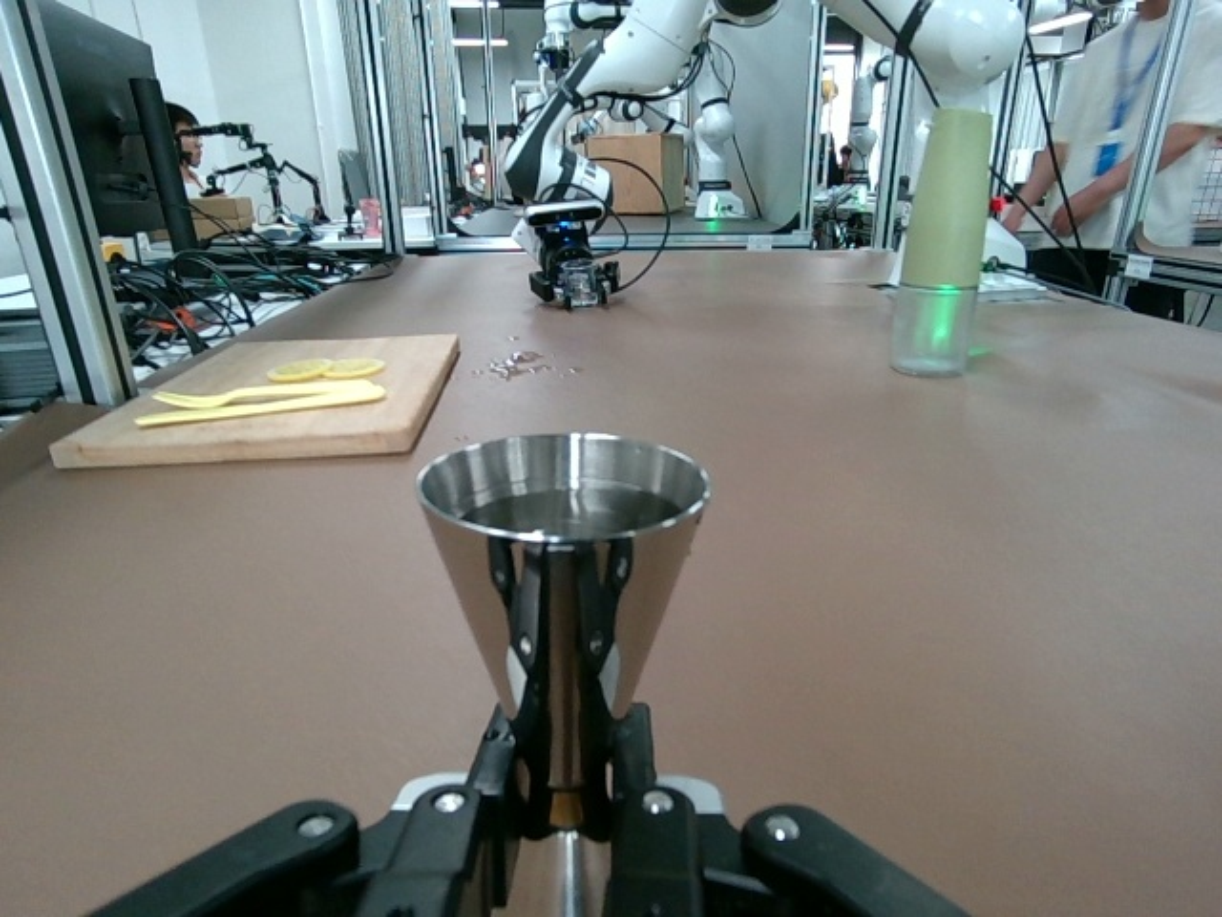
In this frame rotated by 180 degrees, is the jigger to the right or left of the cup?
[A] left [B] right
B
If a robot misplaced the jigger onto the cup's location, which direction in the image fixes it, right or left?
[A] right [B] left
B
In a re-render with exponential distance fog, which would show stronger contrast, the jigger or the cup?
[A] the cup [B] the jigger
B
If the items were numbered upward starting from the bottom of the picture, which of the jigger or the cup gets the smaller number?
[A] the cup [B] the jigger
B
